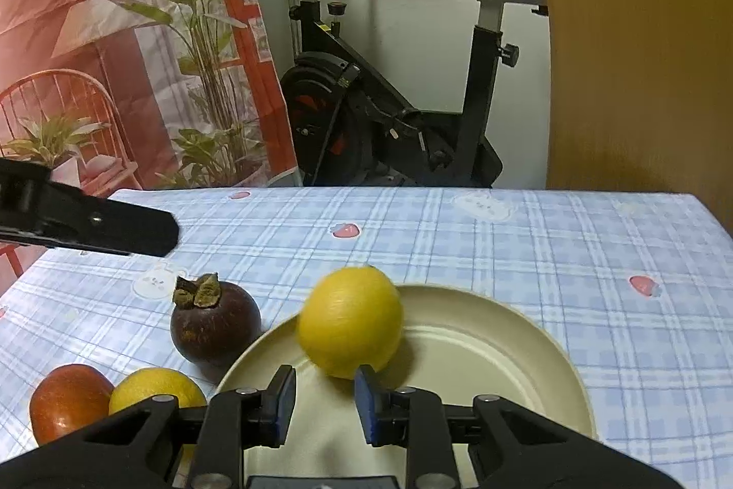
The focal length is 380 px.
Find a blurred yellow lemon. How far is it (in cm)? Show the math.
Pixel: (351, 321)
Endpoints: (315, 365), (391, 282)
Span in the image = sqrt((391 - 315)^2 + (365 - 282)^2) = 113 px
Actual span ≈ 6.0 cm
Depth = focal length * actual span / span in the image = 380 * 6.0 / 113 = 20.2 cm
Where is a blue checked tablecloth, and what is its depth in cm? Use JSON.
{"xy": [479, 249], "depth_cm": 29.3}
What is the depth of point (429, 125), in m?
0.905
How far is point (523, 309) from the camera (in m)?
0.235
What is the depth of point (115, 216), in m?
0.114
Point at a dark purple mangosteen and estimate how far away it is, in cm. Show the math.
Pixel: (215, 324)
Endpoints: (178, 351), (238, 285)
Span in the image = sqrt((238 - 178)^2 + (351 - 285)^2) = 89 px
Actual span ≈ 5.6 cm
Depth = focal length * actual span / span in the image = 380 * 5.6 / 89 = 23.9 cm
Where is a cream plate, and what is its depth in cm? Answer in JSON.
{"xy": [520, 352], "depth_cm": 19.0}
